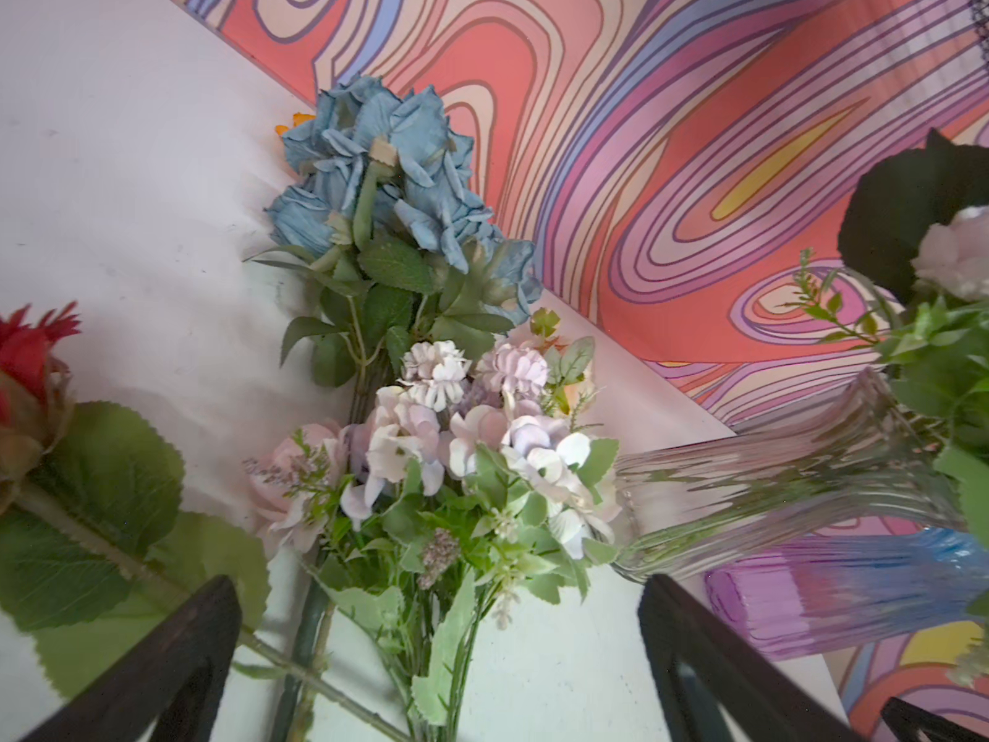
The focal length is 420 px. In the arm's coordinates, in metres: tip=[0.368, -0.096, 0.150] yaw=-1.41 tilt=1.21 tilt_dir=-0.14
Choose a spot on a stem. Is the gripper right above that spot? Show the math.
Stem: at (33, 498)
Going straight down, the gripper lands at: (254, 648)
Gap right in the image ≈ -0.086 m
Gap up in the image ≈ 0.038 m
Image right, in the arm's axes = (cos(yaw), sin(yaw)) = (cos(-1.41), sin(-1.41)) = (0.160, -0.987)
Image up, in the arm's axes = (-sin(yaw), cos(yaw)) = (0.987, 0.160)
Move = gap right × image right + gap up × image up = -0.086 × (0.160, -0.987) + 0.038 × (0.987, 0.160) = (0.024, 0.091) m
Goal = tip + move = (0.368, -0.096) + (0.024, 0.091) = (0.392, -0.005) m
Distance to move = √(0.024² + 0.091²) = 0.094 m
Lined up (within 0.02 m)? 0.094 ≥ 0.02, so no
